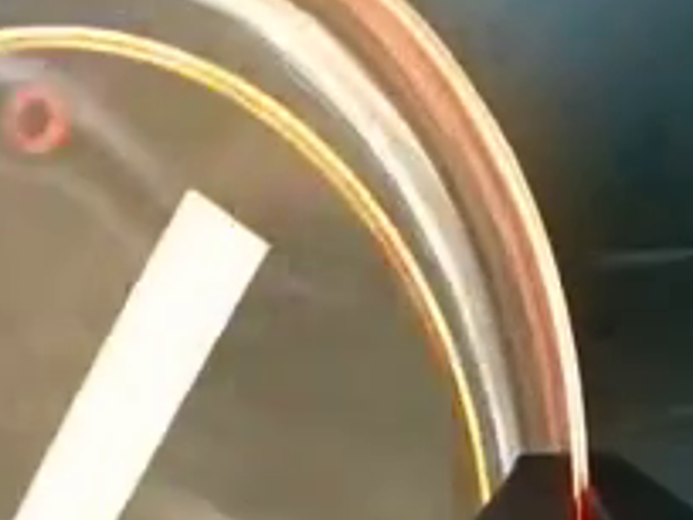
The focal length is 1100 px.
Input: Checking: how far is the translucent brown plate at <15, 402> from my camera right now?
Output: Around 14.5 cm.
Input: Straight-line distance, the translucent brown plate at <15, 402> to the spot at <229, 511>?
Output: Around 3.2 cm.
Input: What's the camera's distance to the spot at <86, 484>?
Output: Around 14.3 cm.
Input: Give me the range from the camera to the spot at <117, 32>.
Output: Around 13.8 cm.
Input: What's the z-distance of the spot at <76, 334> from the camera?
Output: Around 14.3 cm.
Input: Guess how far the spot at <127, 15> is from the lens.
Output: Around 13.7 cm.
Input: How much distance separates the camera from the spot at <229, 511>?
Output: Around 13.8 cm.
